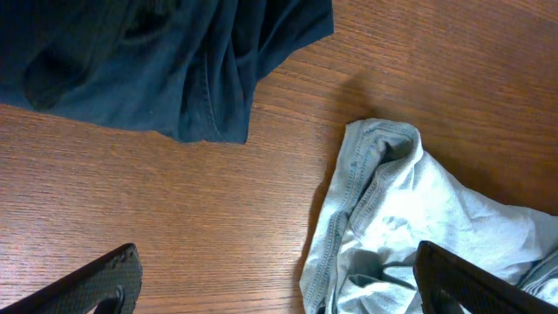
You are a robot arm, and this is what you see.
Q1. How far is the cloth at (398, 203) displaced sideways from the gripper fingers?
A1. right: 7.8 centimetres

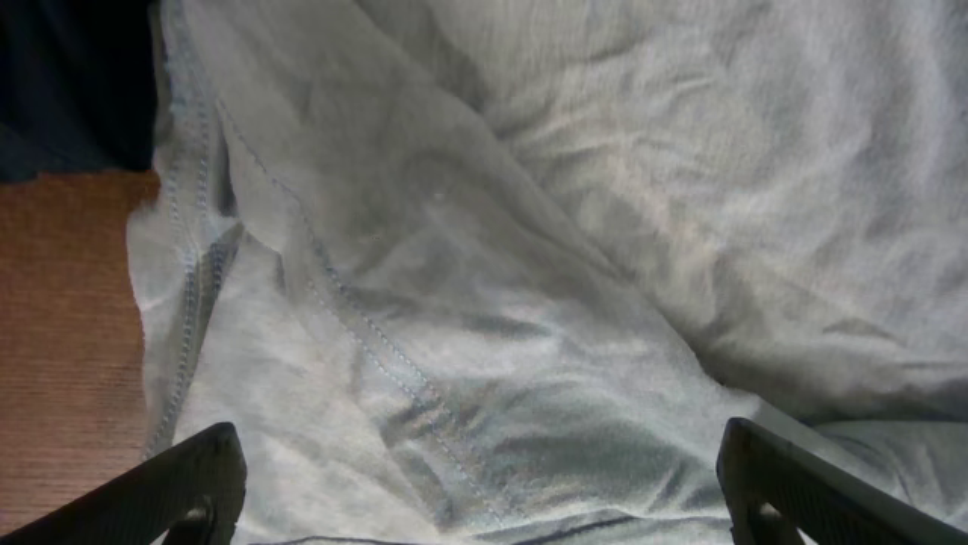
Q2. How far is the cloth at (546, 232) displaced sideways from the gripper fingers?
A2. right: 1.6 centimetres

